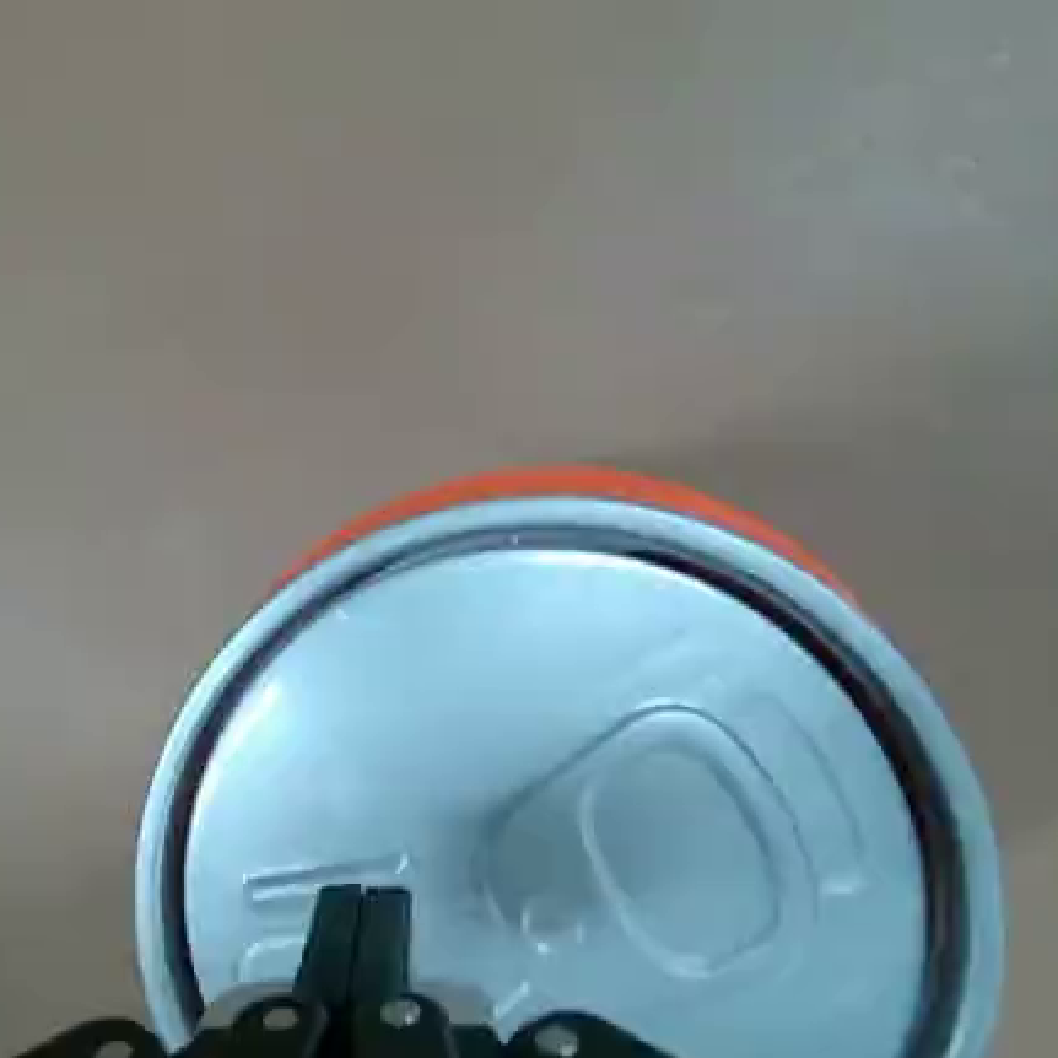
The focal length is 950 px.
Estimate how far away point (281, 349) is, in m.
0.38
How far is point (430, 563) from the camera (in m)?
0.16
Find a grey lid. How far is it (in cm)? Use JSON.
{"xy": [634, 799], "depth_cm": 16.3}
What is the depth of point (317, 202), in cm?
37.3
